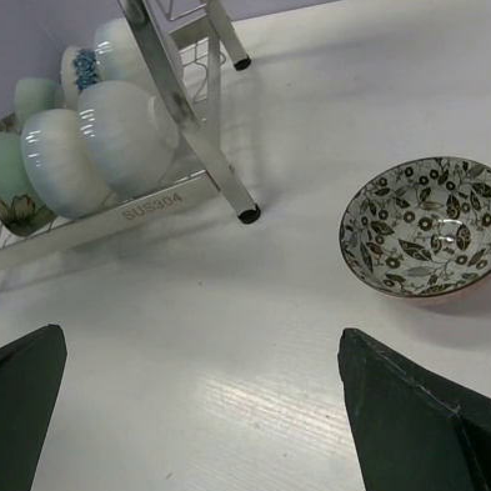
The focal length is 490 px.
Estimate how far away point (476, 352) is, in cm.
33.3
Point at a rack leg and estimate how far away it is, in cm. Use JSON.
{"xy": [219, 8], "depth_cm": 57.8}
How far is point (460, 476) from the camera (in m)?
0.074
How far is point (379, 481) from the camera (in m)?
0.111
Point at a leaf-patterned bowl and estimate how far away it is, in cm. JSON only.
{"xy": [429, 226], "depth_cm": 38.2}
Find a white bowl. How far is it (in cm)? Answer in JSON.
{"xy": [79, 64], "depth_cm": 55.2}
